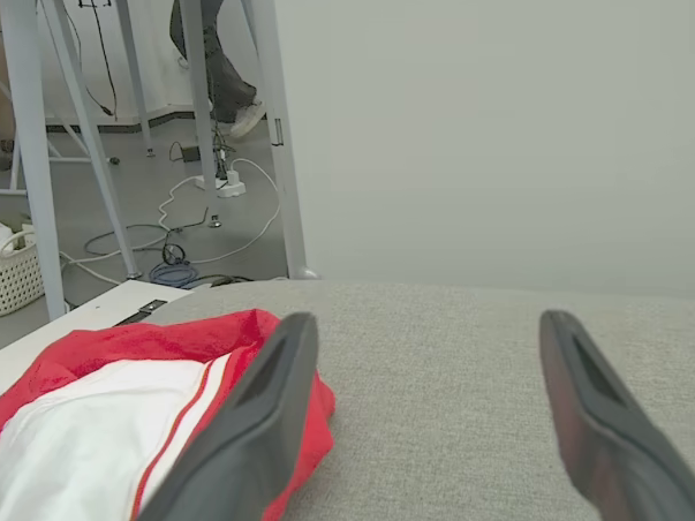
viewer distance to the surface at (415, 256) ... 76.1 cm.
line length the surface at (665, 167) to the surface at (447, 258) ... 28.4 cm.
camera depth of the surface at (675, 110) ... 58.3 cm.
the surface at (665, 167) depth value ... 61.1 cm.
distance from the surface at (415, 256) to the surface at (492, 31) ... 29.3 cm.
the surface at (52, 340) depth (from camera) ... 84.8 cm.
the surface at (492, 31) vs the surface at (447, 258) closest ... The surface at (492, 31).
